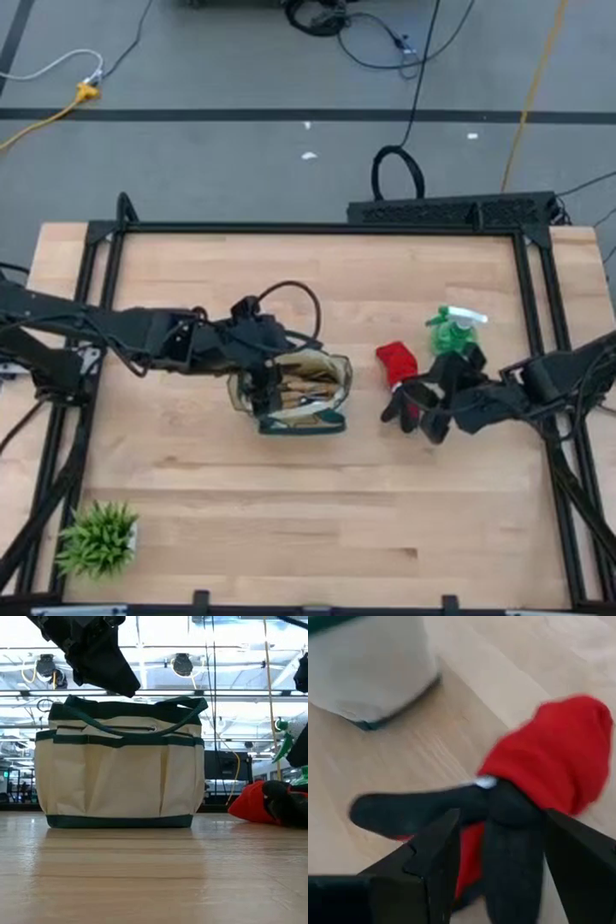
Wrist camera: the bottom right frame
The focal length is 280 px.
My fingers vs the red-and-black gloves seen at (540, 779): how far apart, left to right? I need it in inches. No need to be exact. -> Right 1in
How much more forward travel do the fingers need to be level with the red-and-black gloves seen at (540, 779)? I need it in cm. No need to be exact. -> 3cm
